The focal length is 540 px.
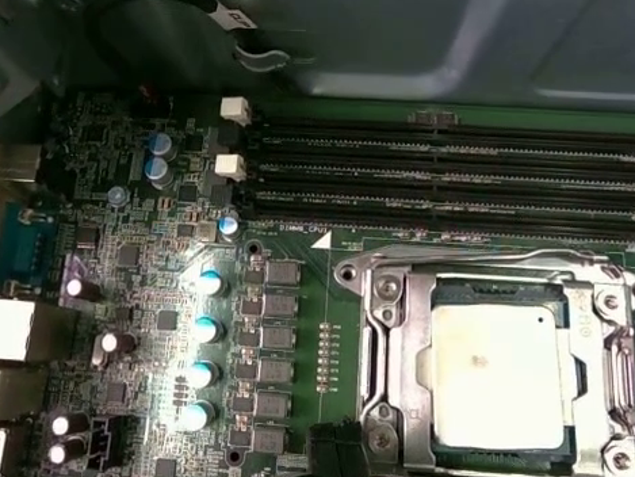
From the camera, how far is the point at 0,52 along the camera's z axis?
0.126m

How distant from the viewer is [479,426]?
16.2 cm

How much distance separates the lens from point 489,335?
16.7 centimetres

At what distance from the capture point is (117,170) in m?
0.188

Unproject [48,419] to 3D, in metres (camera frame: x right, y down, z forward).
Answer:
(-0.087, 0.058, 0.170)

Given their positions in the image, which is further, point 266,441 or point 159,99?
point 159,99

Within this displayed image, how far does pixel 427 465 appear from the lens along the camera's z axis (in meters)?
0.160

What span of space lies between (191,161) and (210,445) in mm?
95

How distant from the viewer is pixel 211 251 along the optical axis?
18.2cm

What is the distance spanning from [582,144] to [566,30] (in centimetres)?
4.9

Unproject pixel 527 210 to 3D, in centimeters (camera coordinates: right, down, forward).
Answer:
(7.0, -0.9, 18.1)

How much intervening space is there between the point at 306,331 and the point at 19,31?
11.9 cm

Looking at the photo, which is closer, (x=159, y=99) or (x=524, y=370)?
(x=524, y=370)

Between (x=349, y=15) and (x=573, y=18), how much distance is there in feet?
0.198

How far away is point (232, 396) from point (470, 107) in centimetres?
12.7

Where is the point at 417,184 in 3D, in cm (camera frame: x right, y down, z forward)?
(3.4, -1.8, 18.4)

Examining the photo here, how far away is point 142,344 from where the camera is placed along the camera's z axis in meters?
0.176

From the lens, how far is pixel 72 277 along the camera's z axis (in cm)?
18.0

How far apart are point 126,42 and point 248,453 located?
13.3cm

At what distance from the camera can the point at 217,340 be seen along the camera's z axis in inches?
6.90

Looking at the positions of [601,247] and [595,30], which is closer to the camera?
[595,30]
